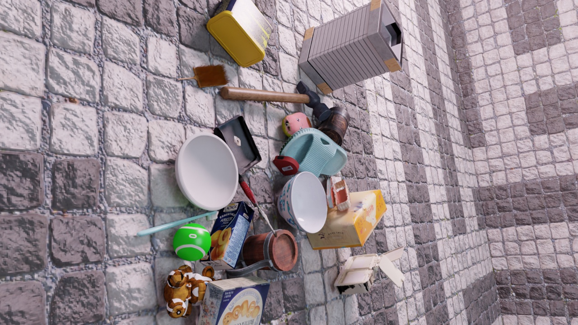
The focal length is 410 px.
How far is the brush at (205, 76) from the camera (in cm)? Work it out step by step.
Opposite edges: (177, 79), (226, 73)
Actual size across the view ~ 10.3 cm
Size in the image = sqrt((226 - 177)**2 + (79 - 73)**2) = 49 px
Depth = focal length * actual size / size in the image = 410 * 10.3 / 49 = 86.2 cm
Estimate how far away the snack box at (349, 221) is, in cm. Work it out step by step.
Opposite edges: (378, 189), (326, 249)
Actual size across the view ~ 20.6 cm
Size in the image = sqrt((378 - 326)**2 + (249 - 189)**2) = 79 px
Depth = focal length * actual size / size in the image = 410 * 20.6 / 79 = 106.9 cm
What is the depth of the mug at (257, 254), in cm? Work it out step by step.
Opposite edges: (225, 270), (296, 261)
Actual size across the view ~ 14.1 cm
Size in the image = sqrt((296 - 225)**2 + (270 - 261)**2) = 72 px
Depth = focal length * actual size / size in the image = 410 * 14.1 / 72 = 80.3 cm
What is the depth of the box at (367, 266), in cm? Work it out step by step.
Opposite edges: (334, 285), (403, 274)
Actual size across the view ~ 18.5 cm
Size in the image = sqrt((403 - 334)**2 + (285 - 274)**2) = 70 px
Depth = focal length * actual size / size in the image = 410 * 18.5 / 70 = 108.4 cm
